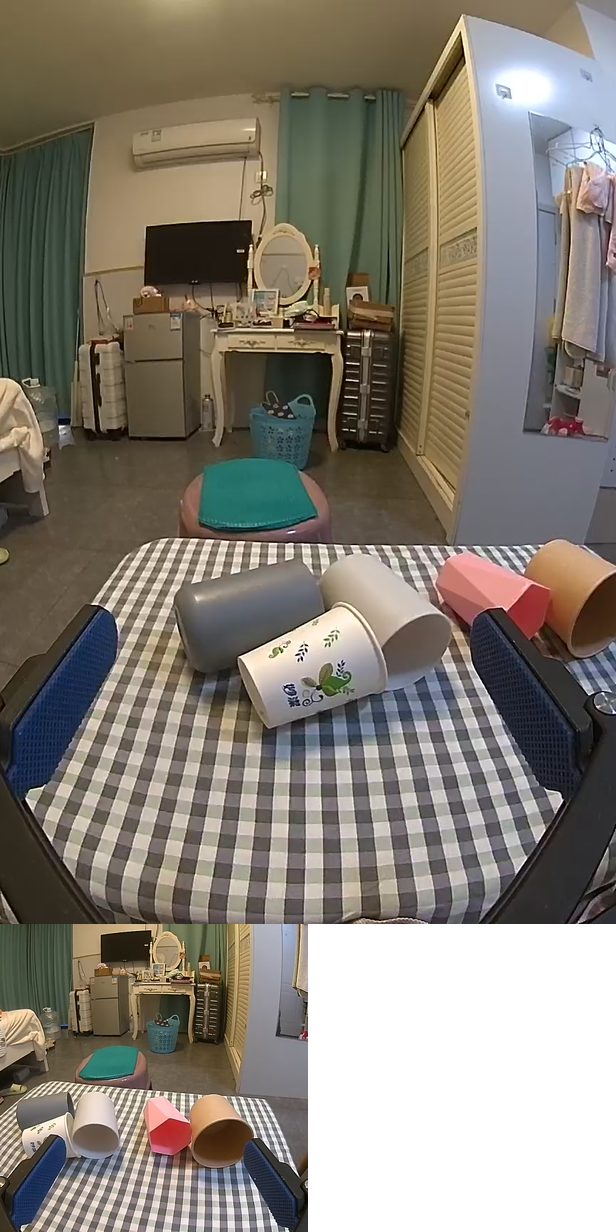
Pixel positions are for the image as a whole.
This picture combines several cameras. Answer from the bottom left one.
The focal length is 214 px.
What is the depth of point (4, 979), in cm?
243.9
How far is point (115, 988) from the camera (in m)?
2.474
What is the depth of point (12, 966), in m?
2.523
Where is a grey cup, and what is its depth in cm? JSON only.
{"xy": [42, 1111], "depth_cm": 31.6}
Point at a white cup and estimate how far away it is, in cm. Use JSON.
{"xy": [95, 1127], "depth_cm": 28.1}
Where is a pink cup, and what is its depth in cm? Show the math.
Location: (165, 1131)
Edge pixels: (146, 1129), (189, 1121)
Apparent size = √((189 - 146)² + (1129 - 1121)²) = 44 px
Real size ≈ 6.1 cm
Depth = focal length · real size / apparent size = 214 · 6.1 / 44 = 29.7 cm
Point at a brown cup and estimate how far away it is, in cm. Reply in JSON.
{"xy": [220, 1136], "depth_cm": 32.9}
